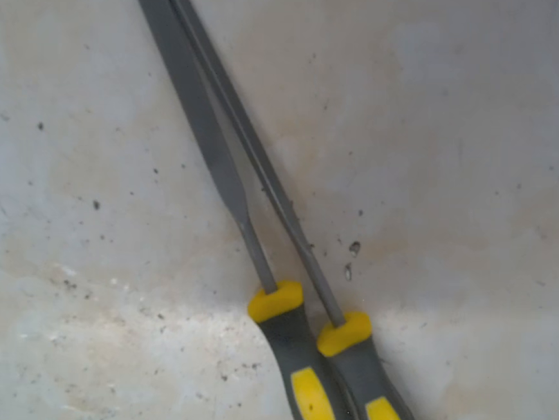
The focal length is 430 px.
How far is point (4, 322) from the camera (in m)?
0.135
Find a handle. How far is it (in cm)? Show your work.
Pixel: (316, 398)
Edges: (285, 391), (331, 373)
Size in pixels = sqrt((331 - 285)^2 + (391 - 373)^2) = 49 px
Actual size ≈ 1.4 cm
Distance from the camera = focal length * actual size / size in pixels = 430 * 1.4 / 49 = 12.3 cm
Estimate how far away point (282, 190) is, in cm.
12.4
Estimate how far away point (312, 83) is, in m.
0.118
